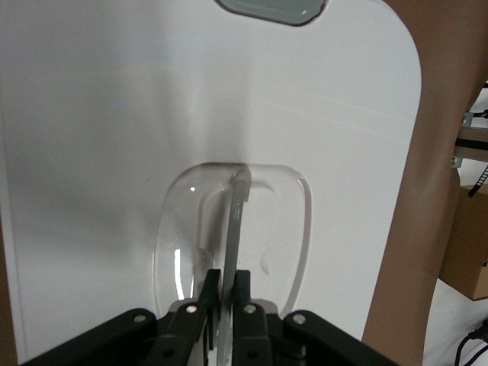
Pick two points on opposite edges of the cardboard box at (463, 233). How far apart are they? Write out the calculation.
True size ≈ 17.1 cm
Endpoints: (463, 187), (463, 294)
Size in pixels = 294 - 187 = 107 px
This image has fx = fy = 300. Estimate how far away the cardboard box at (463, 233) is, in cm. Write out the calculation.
Distance from the camera = focal length · true size / size in pixels = 300 · 17.1 / 107 = 47.9 cm
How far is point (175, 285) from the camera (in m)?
0.182
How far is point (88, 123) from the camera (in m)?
0.135
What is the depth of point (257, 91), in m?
0.156
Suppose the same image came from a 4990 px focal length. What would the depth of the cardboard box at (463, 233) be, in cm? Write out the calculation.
Distance from the camera = focal length · true size / size in pixels = 4990 · 17.1 / 107 = 797.5 cm
